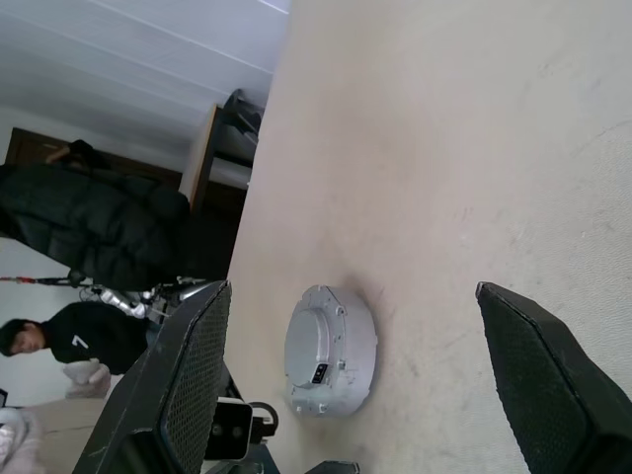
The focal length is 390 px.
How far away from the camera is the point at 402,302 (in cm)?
23.1

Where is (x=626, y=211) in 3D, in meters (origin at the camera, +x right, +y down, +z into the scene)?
(0.111, -0.009, 0.135)

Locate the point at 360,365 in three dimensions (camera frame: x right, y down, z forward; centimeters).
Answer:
(3.1, 7.8, 23.5)

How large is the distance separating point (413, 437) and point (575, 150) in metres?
0.156

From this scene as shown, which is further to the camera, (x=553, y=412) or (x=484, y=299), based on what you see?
(x=484, y=299)

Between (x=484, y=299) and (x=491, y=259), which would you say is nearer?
(x=484, y=299)

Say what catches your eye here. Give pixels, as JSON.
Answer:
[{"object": "person", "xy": [39, 340]}, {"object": "hanging black coat", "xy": [90, 226]}]

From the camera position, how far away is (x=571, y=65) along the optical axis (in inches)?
6.53

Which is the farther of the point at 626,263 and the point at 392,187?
the point at 392,187

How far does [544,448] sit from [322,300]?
7.68 inches

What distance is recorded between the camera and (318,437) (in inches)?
10.95

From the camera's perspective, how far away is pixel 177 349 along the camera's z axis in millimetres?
73

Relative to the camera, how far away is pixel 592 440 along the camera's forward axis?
0.061 meters

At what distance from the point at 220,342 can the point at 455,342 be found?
5.32 inches

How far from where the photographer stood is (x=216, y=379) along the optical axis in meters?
0.090

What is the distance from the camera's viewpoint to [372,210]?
0.929 feet

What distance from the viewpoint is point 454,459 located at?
0.575 feet

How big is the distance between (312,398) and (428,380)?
80 mm
